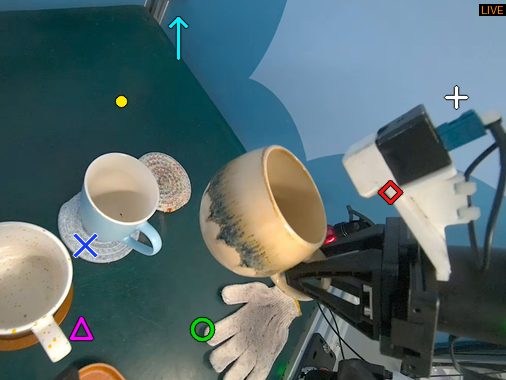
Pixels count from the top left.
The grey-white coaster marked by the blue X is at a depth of 30.5 cm.
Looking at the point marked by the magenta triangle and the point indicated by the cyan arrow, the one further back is the point indicated by the cyan arrow.
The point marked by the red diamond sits 16.6 cm from the camera.
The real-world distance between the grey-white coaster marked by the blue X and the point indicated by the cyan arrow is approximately 50.2 cm.
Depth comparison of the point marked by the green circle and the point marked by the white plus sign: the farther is the point marked by the white plus sign.
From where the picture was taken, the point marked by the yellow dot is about 43.9 cm away.
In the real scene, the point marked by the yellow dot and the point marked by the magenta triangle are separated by 34.5 cm, point to point.
